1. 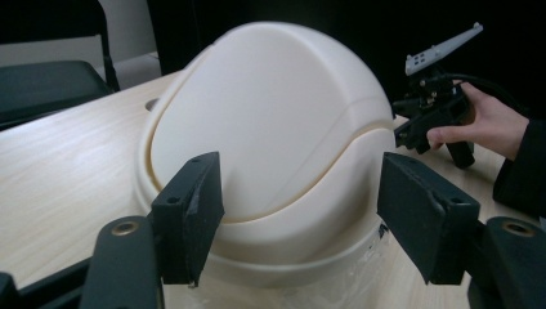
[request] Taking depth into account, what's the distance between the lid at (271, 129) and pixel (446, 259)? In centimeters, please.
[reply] 7.7
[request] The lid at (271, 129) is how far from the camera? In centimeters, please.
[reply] 12.0
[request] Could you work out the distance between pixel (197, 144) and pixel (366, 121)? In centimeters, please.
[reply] 7.5
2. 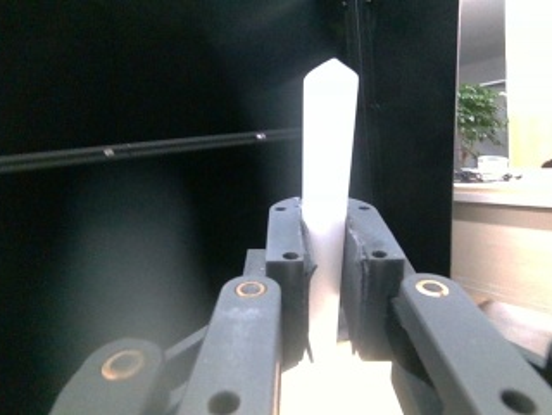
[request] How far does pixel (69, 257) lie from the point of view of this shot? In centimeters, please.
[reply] 127.2
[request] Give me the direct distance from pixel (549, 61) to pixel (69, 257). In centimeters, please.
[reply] 404.2
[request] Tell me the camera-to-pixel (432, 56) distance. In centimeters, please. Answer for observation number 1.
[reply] 32.6
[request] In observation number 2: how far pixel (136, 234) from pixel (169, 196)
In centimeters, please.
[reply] 18.4
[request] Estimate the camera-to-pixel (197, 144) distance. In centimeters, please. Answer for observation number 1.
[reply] 12.8
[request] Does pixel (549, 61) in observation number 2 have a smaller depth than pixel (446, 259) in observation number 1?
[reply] No
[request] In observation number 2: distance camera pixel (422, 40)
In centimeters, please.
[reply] 155.2
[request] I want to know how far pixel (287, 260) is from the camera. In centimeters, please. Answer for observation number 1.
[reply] 11.0
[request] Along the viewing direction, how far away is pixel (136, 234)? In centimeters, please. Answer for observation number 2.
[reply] 139.2
